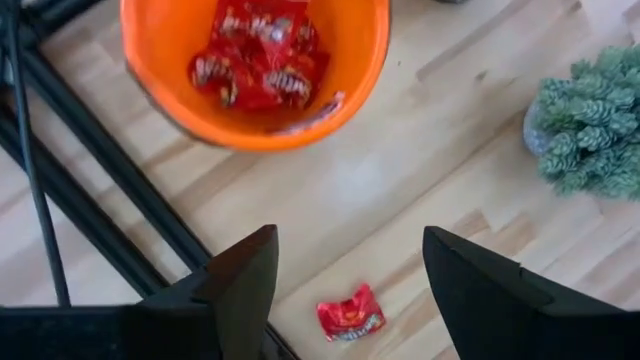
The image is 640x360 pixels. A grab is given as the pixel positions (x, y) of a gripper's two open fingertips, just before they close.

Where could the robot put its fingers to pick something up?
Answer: [[332, 288], [358, 342]]

